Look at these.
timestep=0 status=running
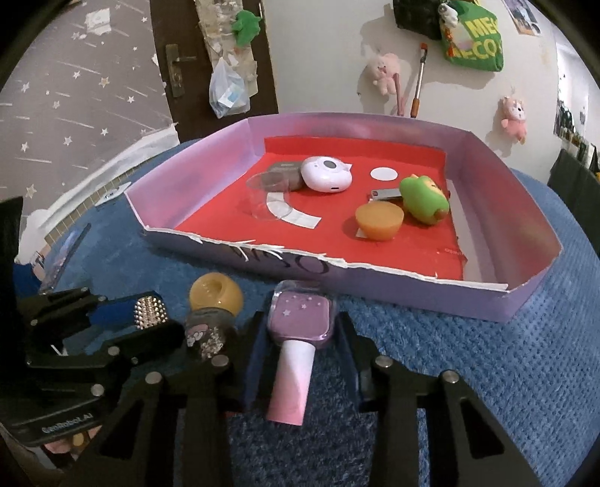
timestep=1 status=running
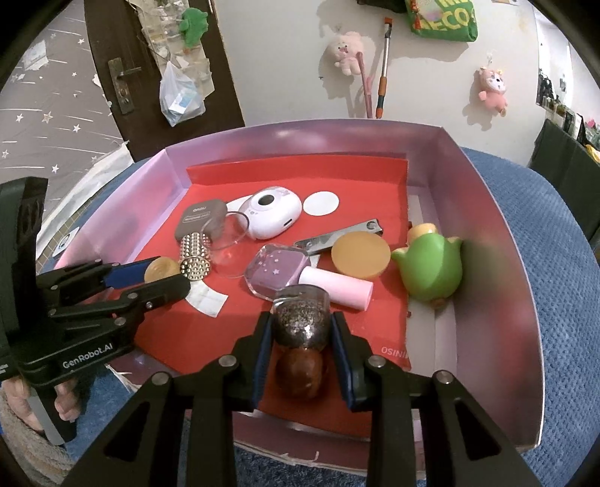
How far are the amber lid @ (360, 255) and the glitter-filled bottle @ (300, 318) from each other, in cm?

5.7 centimetres.

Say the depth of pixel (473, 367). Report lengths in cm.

8.1 centimetres.

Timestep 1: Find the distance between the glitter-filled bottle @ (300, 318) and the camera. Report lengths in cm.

10.6 centimetres.

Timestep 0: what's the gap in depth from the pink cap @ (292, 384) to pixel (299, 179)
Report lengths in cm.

13.6 centimetres.

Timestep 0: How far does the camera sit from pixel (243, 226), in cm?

20.1 centimetres.

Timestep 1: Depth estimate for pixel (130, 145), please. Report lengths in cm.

60.1 centimetres.

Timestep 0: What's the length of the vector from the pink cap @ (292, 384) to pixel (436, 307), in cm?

9.1 centimetres.

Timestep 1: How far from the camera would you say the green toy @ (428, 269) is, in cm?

11.1 centimetres.

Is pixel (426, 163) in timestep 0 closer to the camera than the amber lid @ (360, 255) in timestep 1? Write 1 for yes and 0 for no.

0

